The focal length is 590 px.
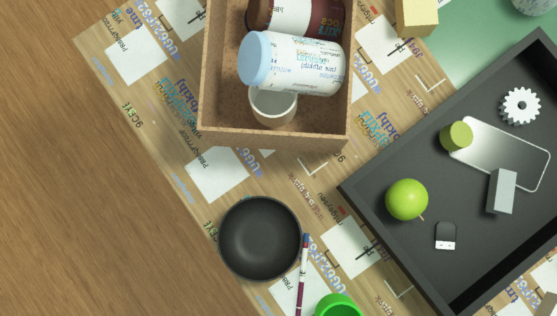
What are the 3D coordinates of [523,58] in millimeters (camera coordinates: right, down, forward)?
(393, -158, 941)

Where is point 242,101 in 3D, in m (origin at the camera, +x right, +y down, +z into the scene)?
(-0.058, -0.090, 0.942)

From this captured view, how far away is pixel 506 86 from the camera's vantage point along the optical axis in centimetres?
93.7

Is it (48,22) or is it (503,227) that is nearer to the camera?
(503,227)

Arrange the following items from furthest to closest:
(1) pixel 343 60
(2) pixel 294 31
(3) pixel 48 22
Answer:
(3) pixel 48 22 > (2) pixel 294 31 > (1) pixel 343 60

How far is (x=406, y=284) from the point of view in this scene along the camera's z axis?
2.989ft

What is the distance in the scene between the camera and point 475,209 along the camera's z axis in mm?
918

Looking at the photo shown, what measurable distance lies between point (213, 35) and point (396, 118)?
321 millimetres

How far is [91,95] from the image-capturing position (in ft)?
5.816

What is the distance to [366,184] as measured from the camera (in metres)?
0.925

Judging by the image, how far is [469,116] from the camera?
925 mm

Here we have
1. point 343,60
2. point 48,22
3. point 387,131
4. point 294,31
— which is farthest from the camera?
point 48,22

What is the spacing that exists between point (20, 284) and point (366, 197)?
1.234 m

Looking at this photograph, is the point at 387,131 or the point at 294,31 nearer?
the point at 294,31

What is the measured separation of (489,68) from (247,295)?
0.500 meters

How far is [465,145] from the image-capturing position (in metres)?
0.885

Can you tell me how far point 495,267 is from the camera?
900 millimetres

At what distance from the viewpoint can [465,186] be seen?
36.30 inches

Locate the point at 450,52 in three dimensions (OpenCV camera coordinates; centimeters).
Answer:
(27.8, -17.0, 94.8)

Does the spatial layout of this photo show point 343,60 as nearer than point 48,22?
Yes

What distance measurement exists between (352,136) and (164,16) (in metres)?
0.364

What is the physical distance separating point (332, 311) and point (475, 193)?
28.9cm

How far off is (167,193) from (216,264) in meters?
0.252
